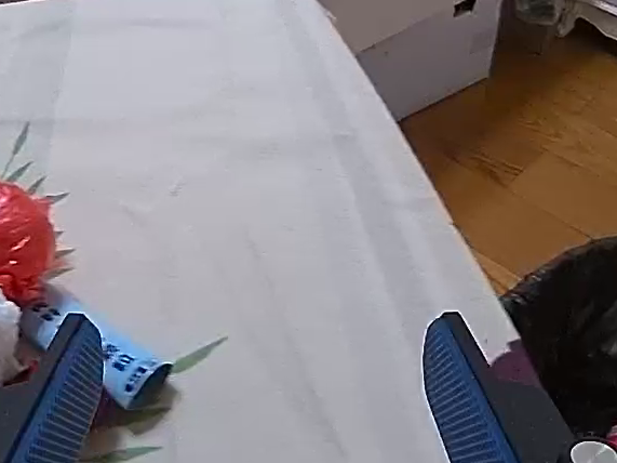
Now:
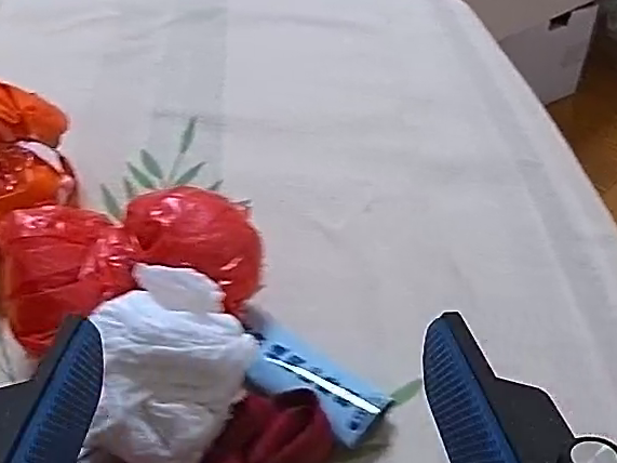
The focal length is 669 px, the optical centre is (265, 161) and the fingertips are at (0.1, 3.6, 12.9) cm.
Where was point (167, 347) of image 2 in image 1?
out of view
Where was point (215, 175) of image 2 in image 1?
[39, 173]
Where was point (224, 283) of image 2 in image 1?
[8, 262]
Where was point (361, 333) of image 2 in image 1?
[153, 306]
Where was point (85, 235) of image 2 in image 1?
out of view
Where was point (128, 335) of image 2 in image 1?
out of view
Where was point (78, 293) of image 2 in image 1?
out of view
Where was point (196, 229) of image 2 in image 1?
out of view
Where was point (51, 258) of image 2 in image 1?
out of view
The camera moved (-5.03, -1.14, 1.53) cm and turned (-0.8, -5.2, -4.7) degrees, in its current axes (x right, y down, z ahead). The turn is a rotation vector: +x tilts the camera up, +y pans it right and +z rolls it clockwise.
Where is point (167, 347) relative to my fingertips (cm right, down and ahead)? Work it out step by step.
Same point in image 1: out of view, so can't triangulate
Depth by eye ≈ 14.1 cm
Right of the camera ≈ -2.1 cm
Down from the camera ≈ 4.1 cm
Offset = (right, down, depth) - fingertips = (-2.1, 4.1, 14.1) - (0.1, 3.6, 12.9) = (-2.2, 0.5, 1.2) cm
Would the fingertips close on that exact spot? maybe
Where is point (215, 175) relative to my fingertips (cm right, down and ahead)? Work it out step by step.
Same point in image 1: (39, 173)
Lens distortion: too large to triangulate
Depth by eye ≈ 26.1 cm
Right of the camera = (x - centre x) · depth / focal length = (215 - 265) · 26.1 / 669 = -2.0 cm
Down from the camera = (y - centre y) · depth / focal length = (175 - 161) · 26.1 / 669 = 0.5 cm
Offset = (right, down, depth) - fingertips = (-2.0, 0.5, 26.1) - (0.1, 3.6, 12.9) = (-2.1, -3.1, 13.2) cm
Would the fingertips close on that exact spot? no
